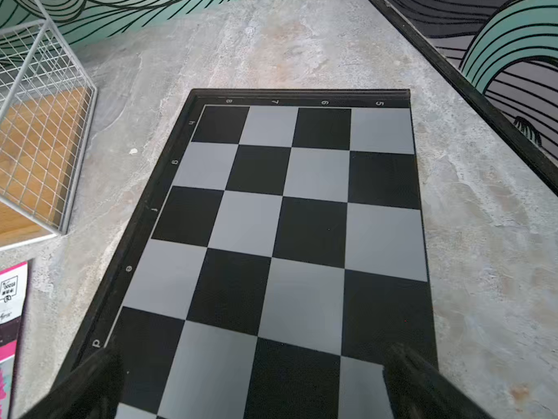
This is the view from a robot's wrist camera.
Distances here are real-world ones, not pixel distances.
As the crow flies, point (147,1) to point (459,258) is 494 millimetres.
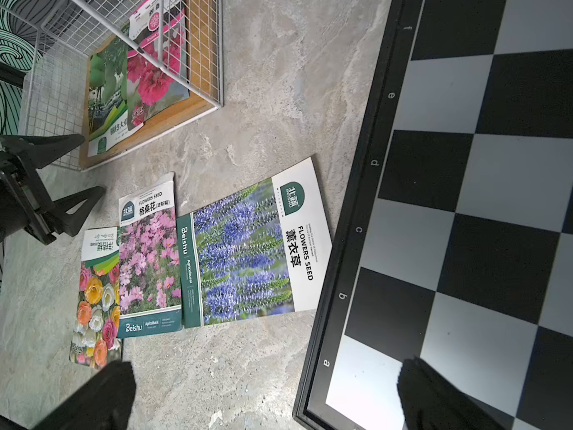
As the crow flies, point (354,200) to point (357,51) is 130 millimetres.
